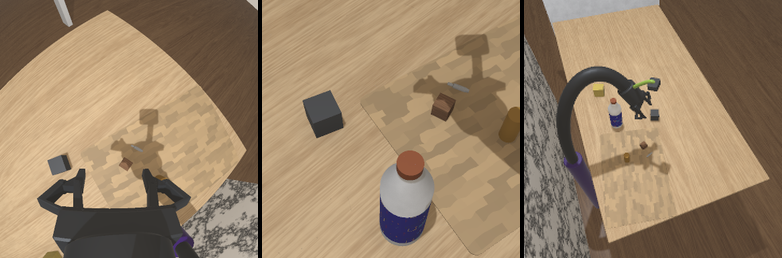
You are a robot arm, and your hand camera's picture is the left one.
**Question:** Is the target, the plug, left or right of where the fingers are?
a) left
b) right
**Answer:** b) right

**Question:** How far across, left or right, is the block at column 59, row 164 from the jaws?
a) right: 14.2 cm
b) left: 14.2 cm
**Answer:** b) left: 14.2 cm

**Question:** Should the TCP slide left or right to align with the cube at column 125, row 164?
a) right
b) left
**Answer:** a) right

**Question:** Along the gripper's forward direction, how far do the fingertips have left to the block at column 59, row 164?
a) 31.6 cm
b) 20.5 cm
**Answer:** b) 20.5 cm

